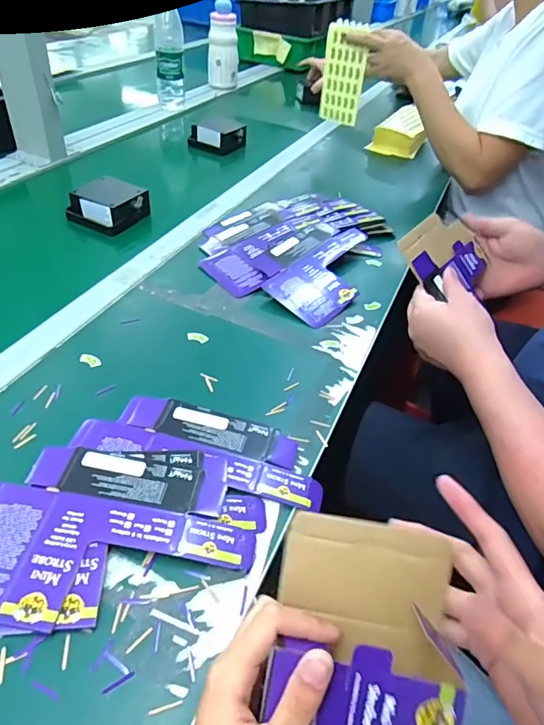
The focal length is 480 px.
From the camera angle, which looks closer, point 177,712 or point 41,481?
point 177,712

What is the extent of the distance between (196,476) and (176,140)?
3.208 feet

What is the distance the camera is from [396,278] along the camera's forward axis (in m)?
0.67

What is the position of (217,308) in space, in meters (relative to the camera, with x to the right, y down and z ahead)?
(-0.065, -0.065, 0.580)

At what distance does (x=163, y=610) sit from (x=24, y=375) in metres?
0.27

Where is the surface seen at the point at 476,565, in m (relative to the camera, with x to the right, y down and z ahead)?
(0.130, 0.129, 0.305)

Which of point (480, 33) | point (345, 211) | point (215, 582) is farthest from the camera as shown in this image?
point (480, 33)

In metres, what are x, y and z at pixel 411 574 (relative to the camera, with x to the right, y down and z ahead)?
(0.083, 0.126, 0.285)

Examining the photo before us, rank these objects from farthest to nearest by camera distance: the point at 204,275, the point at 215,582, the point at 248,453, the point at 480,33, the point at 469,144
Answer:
the point at 480,33 > the point at 469,144 > the point at 204,275 > the point at 248,453 > the point at 215,582

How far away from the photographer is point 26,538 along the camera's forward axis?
0.35m

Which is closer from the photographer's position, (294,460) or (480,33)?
(294,460)

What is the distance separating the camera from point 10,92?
78.4 cm

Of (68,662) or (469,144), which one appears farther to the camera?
(469,144)

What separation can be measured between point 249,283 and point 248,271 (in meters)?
0.02

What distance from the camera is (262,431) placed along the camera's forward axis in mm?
449

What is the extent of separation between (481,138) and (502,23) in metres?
0.35

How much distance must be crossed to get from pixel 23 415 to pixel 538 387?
528 millimetres

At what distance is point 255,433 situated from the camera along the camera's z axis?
445mm

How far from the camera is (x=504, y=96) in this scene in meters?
0.80

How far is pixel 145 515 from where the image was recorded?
14.49 inches

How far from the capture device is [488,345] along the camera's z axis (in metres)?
0.50

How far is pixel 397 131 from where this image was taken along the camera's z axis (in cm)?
100.1

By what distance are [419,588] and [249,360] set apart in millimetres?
299
